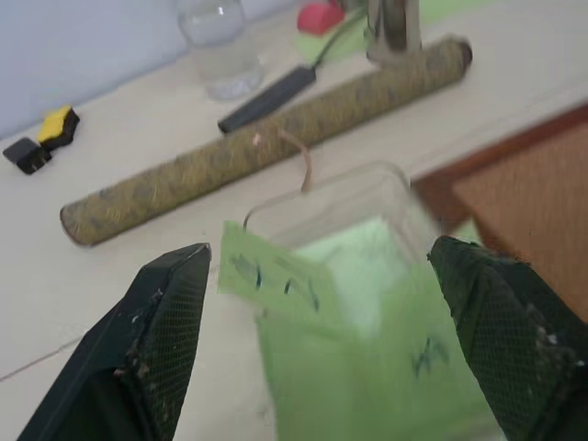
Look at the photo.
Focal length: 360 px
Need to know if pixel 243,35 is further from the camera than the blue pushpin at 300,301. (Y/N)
No blue pushpin visible.
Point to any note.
267,276
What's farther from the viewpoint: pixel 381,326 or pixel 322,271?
Pixel 322,271.
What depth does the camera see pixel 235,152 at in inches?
12.4 inches.
